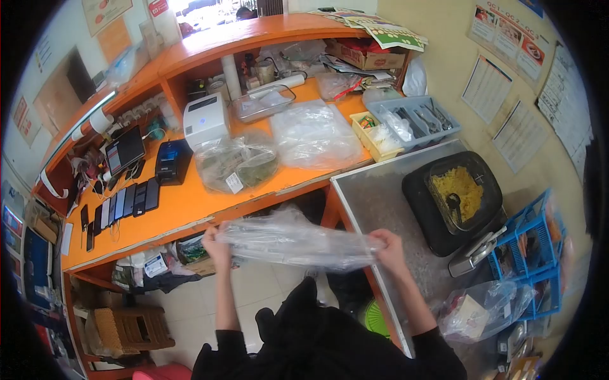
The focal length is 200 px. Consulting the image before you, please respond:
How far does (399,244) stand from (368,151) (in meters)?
0.451

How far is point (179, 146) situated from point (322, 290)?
1122mm

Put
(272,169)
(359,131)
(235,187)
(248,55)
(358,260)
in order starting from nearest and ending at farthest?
(358,260), (235,187), (272,169), (359,131), (248,55)

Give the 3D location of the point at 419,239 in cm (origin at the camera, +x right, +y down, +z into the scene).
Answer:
(38.4, 16.3, 53.3)

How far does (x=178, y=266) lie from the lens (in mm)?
981

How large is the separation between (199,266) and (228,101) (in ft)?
3.060

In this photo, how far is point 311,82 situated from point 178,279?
1519mm

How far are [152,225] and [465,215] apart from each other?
117.4 cm

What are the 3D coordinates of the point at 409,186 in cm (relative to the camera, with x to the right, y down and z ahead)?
(38.6, -0.6, 61.3)

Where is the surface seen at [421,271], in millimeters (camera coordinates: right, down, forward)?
(374, 255, 478)

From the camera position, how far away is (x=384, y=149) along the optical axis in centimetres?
64.5

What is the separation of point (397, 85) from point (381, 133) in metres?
0.615

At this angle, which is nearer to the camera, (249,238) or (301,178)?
(249,238)

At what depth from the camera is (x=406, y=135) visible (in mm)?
714

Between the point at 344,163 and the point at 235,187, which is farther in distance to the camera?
the point at 344,163

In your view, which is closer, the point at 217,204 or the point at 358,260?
the point at 358,260

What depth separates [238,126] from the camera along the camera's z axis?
80.6 cm

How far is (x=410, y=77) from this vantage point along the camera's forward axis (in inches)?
35.61

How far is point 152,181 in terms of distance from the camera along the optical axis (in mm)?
657

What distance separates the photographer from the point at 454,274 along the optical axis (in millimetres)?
448

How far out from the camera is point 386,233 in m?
0.389

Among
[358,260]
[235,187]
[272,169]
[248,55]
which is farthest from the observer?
[248,55]

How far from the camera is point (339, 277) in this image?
110.7 centimetres
